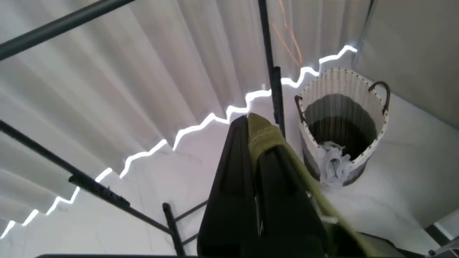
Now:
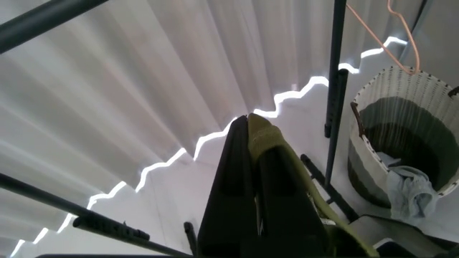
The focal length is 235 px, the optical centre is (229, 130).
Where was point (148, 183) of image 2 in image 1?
[132, 170]
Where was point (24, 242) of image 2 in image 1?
[14, 224]
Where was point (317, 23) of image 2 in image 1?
[279, 32]
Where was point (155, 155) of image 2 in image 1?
[139, 145]
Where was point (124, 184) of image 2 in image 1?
[110, 170]
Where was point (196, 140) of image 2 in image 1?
[176, 132]
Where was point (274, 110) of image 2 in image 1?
[245, 106]
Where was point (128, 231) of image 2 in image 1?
[112, 194]
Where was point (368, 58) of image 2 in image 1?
[327, 63]
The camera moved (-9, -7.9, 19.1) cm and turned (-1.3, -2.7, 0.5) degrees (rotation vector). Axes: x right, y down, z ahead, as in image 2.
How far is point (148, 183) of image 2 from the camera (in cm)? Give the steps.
In image 1: (132, 170)
Lens distortion: small
Corrected for the turn = (132, 170) rotated by (1.3, 2.7, -0.5) degrees = (145, 165)
Disparity in y = 165 - 183 = -18 px
Pixels from centre = 165 - 130 = 35 px
Depth = (focal length × move down - pixels from centre × move ahead) / disparity = (235 × (-7.9) - 35 × 19.1) / (-18) = (-1856.5 - 668.5) / (-18) = -2525 / (-18) = 140.3 cm
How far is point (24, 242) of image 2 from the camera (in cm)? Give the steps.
In image 1: (14, 224)
Lens distortion: too large to triangulate
Estimated depth ≈ 139.0 cm
